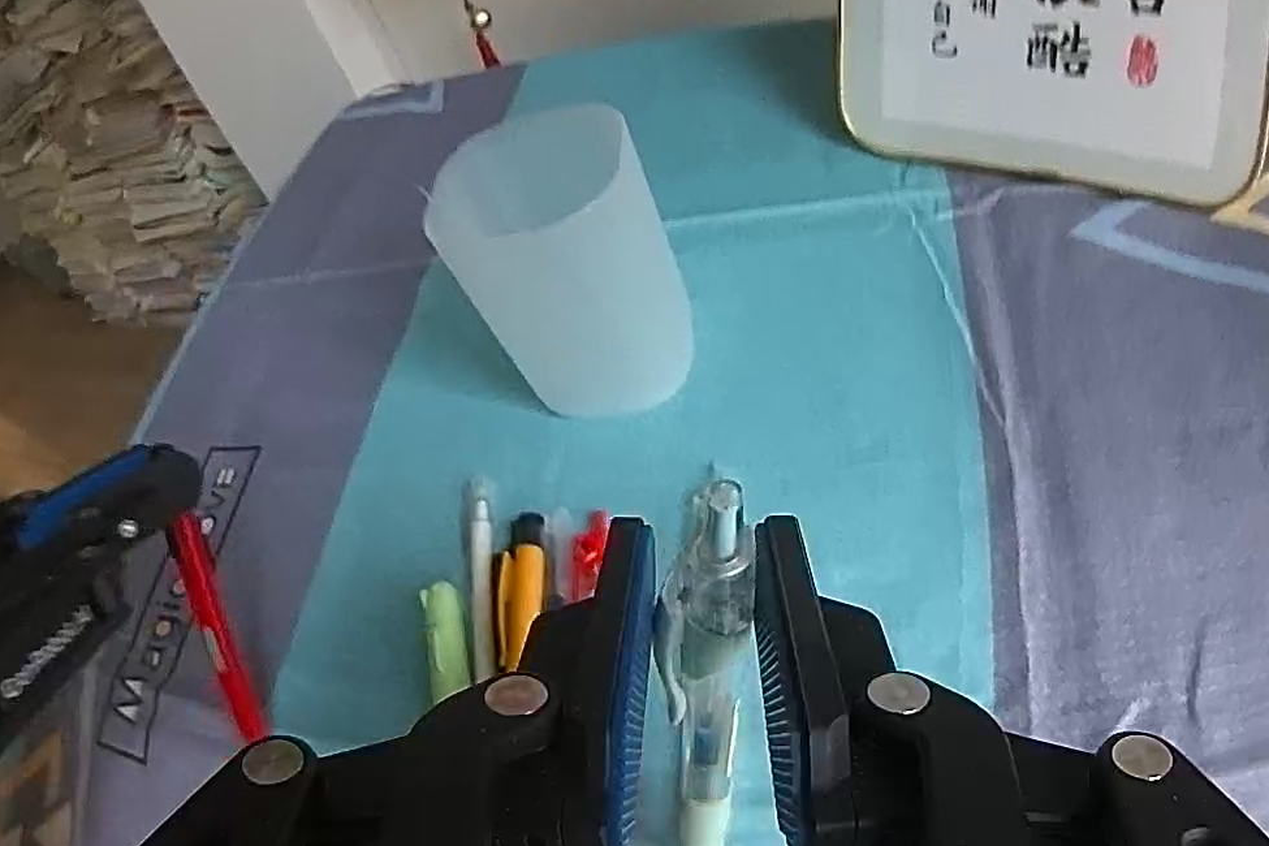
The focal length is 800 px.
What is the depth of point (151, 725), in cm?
24.8
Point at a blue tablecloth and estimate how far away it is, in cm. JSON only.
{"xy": [1164, 461], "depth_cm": 23.1}
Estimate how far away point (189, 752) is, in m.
0.239
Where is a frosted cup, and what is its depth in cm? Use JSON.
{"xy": [565, 266], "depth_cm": 24.2}
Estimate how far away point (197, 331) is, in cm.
41.6
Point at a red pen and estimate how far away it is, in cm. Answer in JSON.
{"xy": [220, 643], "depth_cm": 21.8}
